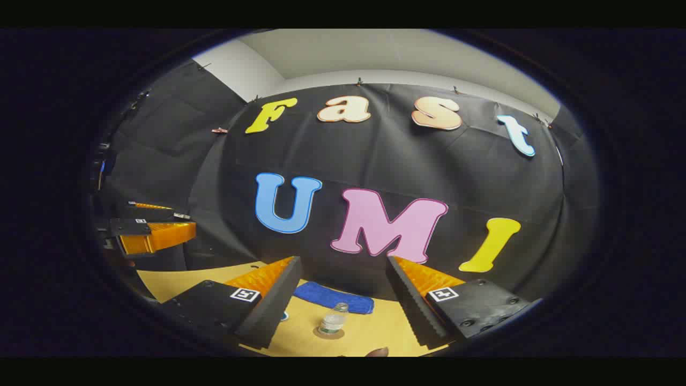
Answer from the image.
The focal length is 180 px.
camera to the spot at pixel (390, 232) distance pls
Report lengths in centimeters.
62.2 centimeters.
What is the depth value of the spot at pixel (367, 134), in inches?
26.6 inches.
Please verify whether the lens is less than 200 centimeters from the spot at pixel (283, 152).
Yes.
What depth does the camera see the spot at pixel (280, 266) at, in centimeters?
12.9 centimeters.
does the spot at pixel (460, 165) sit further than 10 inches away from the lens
Yes.
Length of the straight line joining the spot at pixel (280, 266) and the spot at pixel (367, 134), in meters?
0.706 meters.
